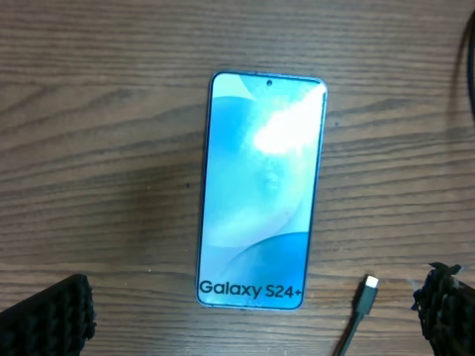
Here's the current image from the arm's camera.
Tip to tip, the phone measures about 6 in.
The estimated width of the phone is 3 in.
